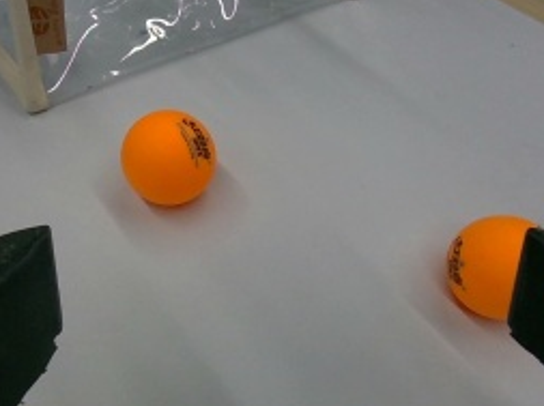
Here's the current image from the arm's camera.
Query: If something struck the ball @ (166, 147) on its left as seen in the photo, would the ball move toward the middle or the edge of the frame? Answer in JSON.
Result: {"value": "the middle"}
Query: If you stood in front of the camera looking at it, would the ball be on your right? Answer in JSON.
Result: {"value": "yes"}
